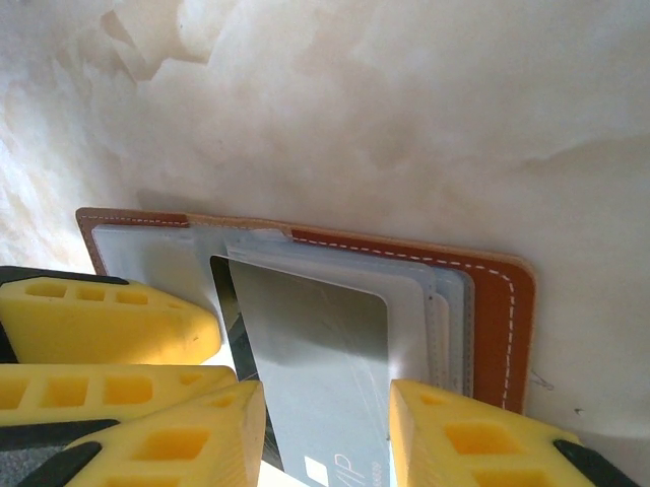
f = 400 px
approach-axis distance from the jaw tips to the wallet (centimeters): 1.3
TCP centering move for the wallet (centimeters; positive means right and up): (0.1, 1.5)
